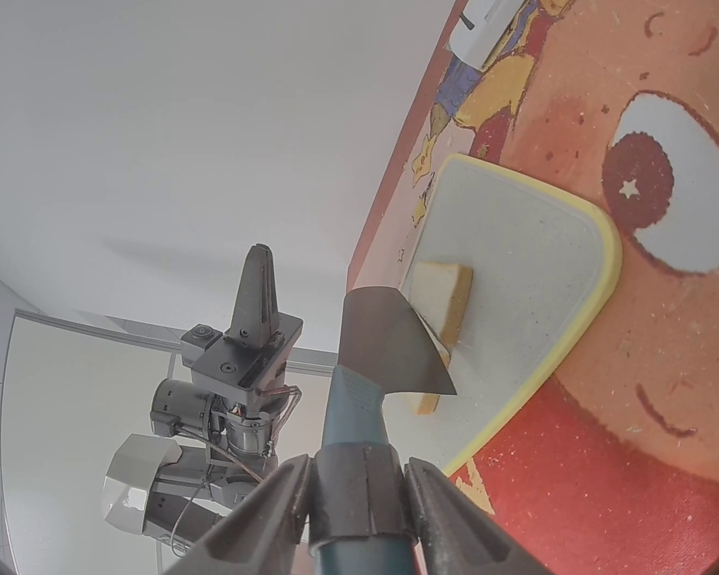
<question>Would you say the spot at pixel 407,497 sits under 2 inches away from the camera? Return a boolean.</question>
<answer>False</answer>
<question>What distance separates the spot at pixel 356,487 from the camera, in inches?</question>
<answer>Maybe 2.6 inches.</answer>
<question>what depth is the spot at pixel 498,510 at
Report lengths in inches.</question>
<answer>Maybe 4.0 inches.</answer>
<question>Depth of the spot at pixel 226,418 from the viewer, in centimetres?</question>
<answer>The depth is 23.2 centimetres.</answer>
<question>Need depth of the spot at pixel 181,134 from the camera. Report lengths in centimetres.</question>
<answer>It's roughly 45.3 centimetres from the lens.</answer>
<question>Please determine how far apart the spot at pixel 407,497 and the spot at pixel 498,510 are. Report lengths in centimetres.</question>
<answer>Estimated: 7.9 centimetres.</answer>
